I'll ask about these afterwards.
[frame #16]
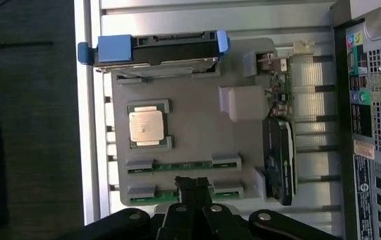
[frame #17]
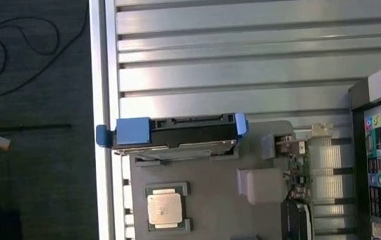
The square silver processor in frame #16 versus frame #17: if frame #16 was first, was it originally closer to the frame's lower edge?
no

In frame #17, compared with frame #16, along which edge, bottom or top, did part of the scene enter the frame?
top

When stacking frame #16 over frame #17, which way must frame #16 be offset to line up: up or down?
down

